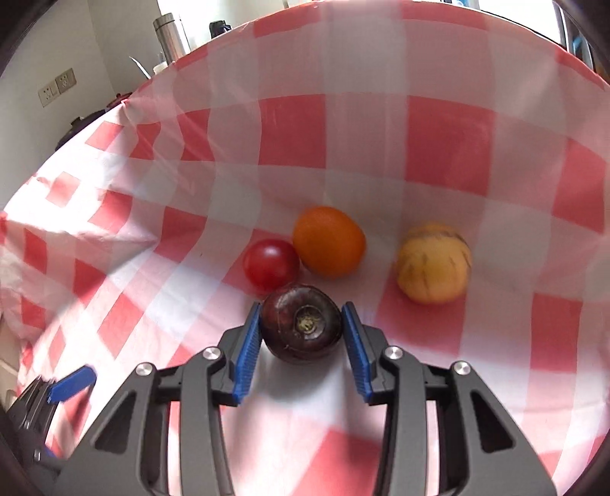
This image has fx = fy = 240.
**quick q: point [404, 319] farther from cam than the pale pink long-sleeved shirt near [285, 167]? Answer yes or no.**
no pale pink long-sleeved shirt visible

**Where in the image can you see an orange fruit?**
[328, 241]

**Range to the yellow fruit near [432, 263]? Roughly is fine.**
~11 cm

